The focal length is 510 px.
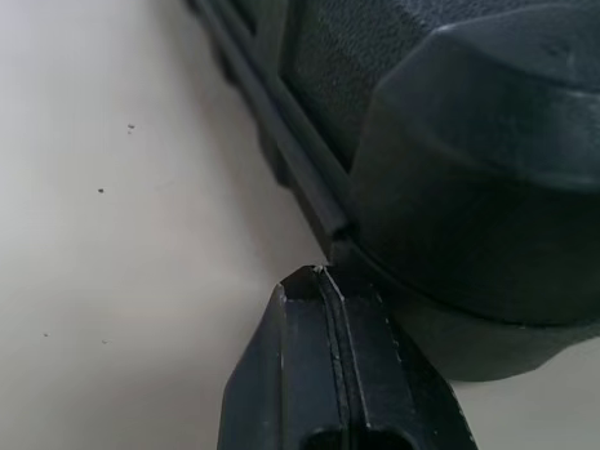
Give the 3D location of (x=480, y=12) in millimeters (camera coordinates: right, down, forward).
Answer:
(26, -31, 78)

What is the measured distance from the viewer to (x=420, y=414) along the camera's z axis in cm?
6.0

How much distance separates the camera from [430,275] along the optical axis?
7.6 centimetres

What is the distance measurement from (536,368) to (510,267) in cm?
3.4

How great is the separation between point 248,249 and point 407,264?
0.049 m

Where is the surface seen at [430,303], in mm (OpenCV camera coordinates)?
(20, 12, 79)

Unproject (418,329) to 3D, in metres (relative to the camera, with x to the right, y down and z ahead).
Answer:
(0.019, 0.017, 0.083)

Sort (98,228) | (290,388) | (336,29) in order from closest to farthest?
(290,388) < (336,29) < (98,228)

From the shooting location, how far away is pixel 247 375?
65 mm

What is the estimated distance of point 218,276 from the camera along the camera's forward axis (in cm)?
11.1

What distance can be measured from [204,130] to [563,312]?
103 millimetres

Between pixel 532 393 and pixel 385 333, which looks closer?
pixel 385 333

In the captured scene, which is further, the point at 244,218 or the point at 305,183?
the point at 244,218

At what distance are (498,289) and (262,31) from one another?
2.81 inches

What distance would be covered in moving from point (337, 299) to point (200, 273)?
47 mm

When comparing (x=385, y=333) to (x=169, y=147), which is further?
(x=169, y=147)

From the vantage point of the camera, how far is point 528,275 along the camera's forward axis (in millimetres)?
71

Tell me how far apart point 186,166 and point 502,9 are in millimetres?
83

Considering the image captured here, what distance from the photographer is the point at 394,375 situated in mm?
64

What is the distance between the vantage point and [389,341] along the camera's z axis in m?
0.068

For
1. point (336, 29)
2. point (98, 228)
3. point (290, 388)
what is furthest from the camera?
point (98, 228)

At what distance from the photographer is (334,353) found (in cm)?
6.5

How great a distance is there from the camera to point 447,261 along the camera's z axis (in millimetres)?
73
